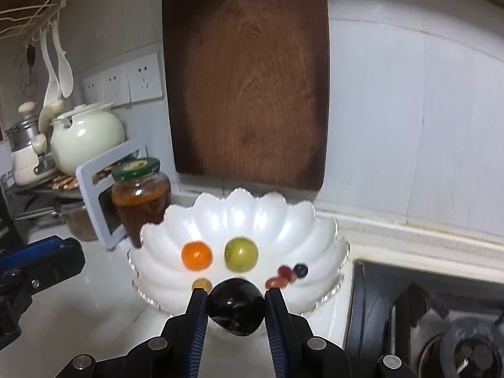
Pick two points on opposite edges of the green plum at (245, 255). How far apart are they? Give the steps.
Physical span ≈ 4.8 cm
Endpoints: (224, 255), (258, 255)
Span in the image = 258 - 224 = 34 px
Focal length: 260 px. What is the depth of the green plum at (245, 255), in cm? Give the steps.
Distance = focal length × physical span / span in the image = 260 × 4.8 / 34 = 36.7 cm
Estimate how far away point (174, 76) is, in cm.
37.1
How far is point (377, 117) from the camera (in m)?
0.309
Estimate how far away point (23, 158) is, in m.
0.413
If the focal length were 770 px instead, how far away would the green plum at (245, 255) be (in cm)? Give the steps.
Distance = focal length × physical span / span in the image = 770 × 4.8 / 34 = 108.7 cm
